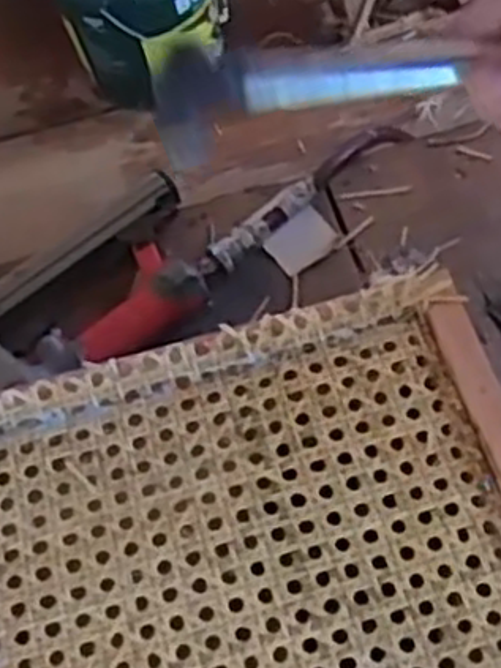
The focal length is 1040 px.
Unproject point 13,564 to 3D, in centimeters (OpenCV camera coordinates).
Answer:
(-11.2, 10.8, 51.5)

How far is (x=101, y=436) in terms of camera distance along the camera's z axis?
0.544m

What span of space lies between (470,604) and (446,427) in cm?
8.8

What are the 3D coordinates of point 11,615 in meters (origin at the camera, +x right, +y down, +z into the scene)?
(-0.110, 0.129, 0.503)

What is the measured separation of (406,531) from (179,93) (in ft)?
4.195

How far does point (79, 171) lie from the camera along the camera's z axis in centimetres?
166.8

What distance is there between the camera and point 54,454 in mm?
540

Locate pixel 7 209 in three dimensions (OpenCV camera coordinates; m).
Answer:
(-0.387, -0.200, 1.658)

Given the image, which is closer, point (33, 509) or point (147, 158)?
point (33, 509)

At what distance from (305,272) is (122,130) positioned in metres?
1.034

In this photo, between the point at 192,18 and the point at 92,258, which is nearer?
the point at 92,258

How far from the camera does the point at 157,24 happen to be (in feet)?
5.096

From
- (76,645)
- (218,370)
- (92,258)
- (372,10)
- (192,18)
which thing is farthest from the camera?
(372,10)

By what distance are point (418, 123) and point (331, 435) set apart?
1241 mm

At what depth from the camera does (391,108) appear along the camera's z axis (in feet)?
5.709

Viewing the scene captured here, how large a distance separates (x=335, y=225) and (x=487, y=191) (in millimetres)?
112

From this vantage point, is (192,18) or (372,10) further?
(372,10)

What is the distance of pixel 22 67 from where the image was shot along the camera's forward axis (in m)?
1.730

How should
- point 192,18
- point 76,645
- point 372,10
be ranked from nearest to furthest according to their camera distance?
1. point 76,645
2. point 192,18
3. point 372,10

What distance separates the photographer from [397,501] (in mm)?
516

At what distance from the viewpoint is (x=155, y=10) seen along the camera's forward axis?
153.3 centimetres

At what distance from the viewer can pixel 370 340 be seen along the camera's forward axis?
56.0 centimetres

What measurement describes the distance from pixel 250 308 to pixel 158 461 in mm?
194
